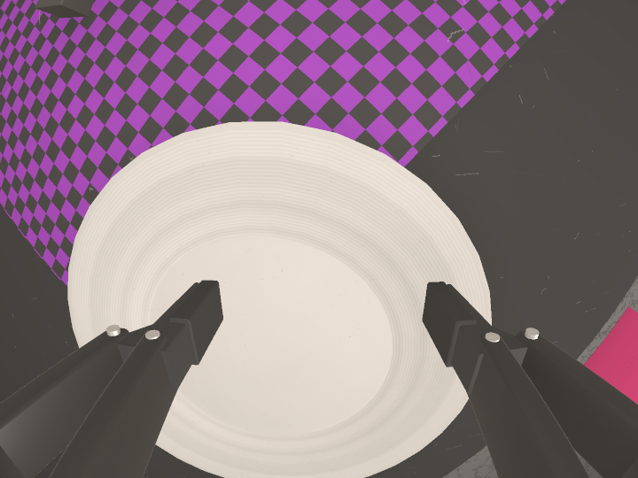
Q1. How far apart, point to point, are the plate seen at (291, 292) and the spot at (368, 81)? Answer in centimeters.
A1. Approximately 11 cm

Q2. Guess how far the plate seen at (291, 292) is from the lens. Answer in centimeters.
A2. Approximately 16 cm

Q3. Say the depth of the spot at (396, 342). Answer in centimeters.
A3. Approximately 17 cm

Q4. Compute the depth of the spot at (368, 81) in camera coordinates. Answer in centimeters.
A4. Approximately 14 cm

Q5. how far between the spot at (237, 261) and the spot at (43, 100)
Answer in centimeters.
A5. Approximately 17 cm

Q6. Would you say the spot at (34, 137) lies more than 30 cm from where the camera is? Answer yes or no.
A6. No

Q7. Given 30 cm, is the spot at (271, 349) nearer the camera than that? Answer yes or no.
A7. Yes

